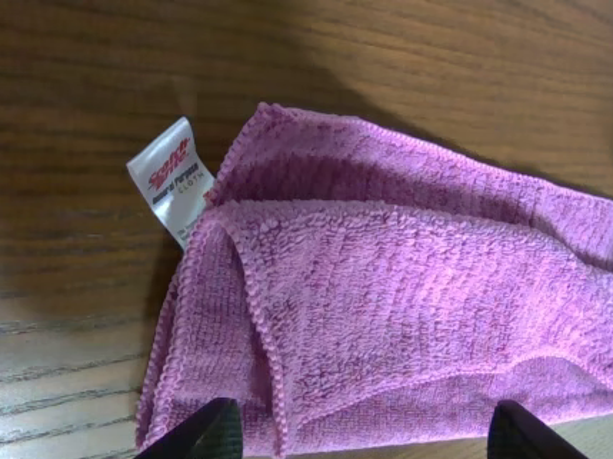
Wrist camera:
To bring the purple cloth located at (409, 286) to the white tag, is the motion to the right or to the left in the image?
left

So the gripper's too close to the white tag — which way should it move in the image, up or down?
down

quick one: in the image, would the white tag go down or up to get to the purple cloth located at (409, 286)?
down

